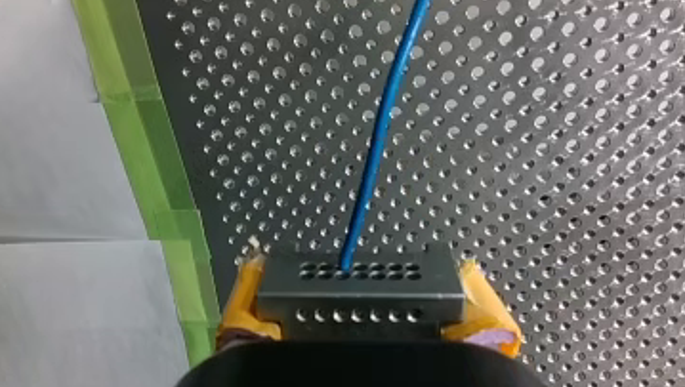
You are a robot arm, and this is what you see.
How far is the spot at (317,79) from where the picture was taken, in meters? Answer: approximately 0.417 meters
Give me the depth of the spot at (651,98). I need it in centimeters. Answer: approximately 38.6 centimeters
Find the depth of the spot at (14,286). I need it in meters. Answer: approximately 0.545 meters
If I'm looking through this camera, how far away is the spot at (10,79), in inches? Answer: approximately 18.1 inches
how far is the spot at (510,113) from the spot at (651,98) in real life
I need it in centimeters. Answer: approximately 9.2 centimeters
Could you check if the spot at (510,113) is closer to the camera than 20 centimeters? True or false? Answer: false
